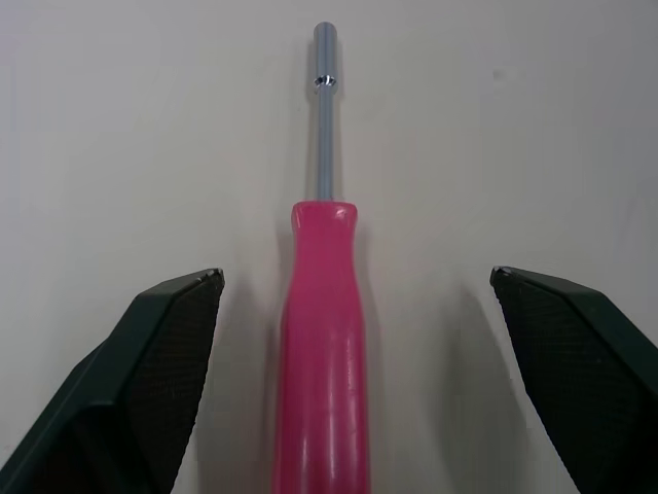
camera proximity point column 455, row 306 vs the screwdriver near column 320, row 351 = screwdriver near column 320, row 351
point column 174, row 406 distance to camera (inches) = 2.8
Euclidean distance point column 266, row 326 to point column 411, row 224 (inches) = 2.1
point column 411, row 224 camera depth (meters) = 0.126
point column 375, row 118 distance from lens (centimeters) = 14.6
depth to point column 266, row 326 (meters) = 0.111
